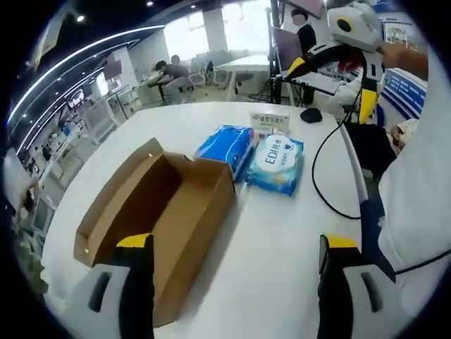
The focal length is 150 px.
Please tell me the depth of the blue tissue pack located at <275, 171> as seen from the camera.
10.4 in

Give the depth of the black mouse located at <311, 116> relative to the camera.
17.9 in

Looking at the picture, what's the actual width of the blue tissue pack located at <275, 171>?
3.9 in

